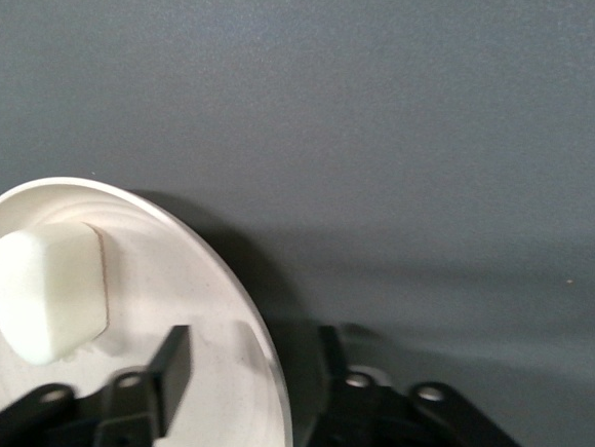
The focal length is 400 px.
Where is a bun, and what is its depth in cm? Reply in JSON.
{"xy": [45, 290], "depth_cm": 16.1}
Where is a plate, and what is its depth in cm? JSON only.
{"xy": [217, 303], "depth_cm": 17.1}
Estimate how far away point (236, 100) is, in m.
0.16
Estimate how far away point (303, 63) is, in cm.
14.9
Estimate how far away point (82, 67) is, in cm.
18.3
